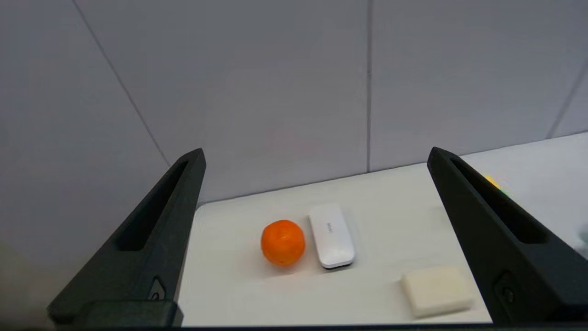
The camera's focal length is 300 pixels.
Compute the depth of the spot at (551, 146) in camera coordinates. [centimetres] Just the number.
63.6
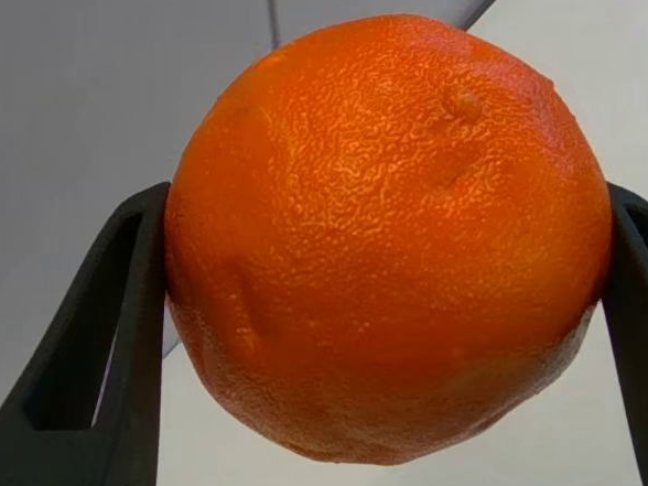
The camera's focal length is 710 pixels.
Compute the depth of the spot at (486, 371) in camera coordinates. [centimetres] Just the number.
9.3
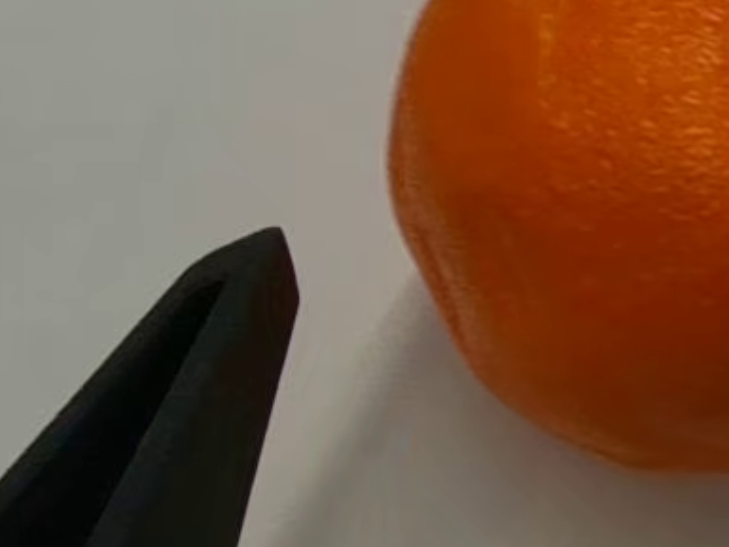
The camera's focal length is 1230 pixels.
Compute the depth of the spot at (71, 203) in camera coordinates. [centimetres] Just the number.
20.0
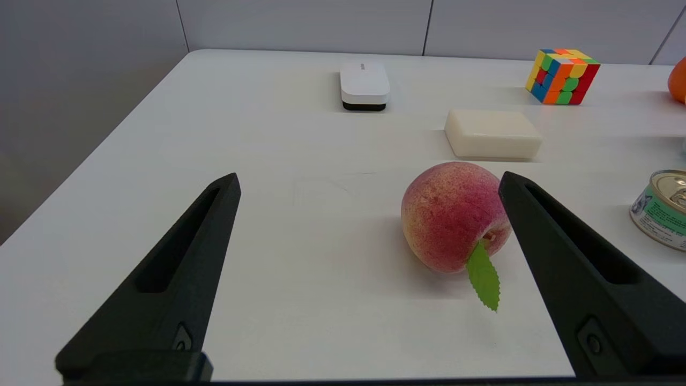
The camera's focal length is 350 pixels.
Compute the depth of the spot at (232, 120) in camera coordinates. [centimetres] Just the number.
40.2
